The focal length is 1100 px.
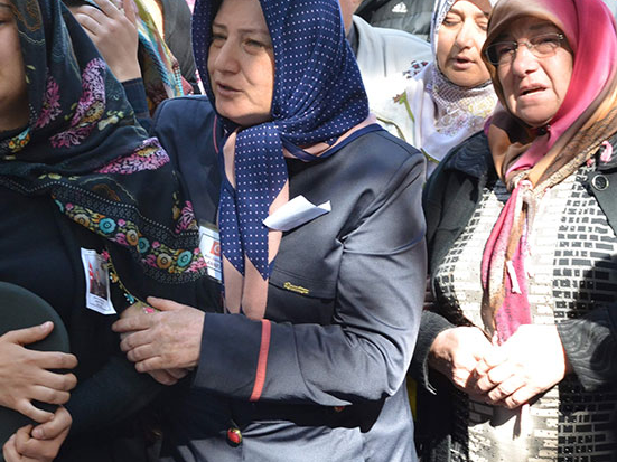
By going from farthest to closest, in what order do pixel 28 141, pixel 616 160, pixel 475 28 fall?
pixel 475 28 > pixel 616 160 > pixel 28 141

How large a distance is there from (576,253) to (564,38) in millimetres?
587

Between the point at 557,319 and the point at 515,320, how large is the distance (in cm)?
10

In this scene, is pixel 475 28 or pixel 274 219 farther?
pixel 475 28

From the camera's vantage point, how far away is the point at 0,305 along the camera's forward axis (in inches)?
87.2

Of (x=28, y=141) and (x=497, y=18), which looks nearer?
(x=28, y=141)

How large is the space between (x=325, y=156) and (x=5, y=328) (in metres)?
0.83

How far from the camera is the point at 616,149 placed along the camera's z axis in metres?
2.86

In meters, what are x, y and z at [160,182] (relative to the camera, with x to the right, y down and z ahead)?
(-0.34, -0.11, 2.50)

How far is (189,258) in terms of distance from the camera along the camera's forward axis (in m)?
2.50

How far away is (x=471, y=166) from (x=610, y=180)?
39 cm

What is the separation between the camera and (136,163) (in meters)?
2.46

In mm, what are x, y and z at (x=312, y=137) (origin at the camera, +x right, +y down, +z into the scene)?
(10, -216, 2524)

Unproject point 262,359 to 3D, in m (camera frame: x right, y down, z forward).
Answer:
(-0.10, 0.28, 2.37)

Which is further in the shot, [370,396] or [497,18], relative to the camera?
[497,18]

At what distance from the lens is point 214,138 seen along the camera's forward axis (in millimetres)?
2712

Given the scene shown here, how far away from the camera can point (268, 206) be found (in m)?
2.51

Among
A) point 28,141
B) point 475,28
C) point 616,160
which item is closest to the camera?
point 28,141

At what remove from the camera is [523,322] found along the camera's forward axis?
9.47ft

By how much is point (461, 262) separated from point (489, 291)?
0.43ft

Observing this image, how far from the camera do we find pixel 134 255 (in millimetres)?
2424

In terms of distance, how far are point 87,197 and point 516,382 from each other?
1.18 m

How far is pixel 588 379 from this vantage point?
278 centimetres
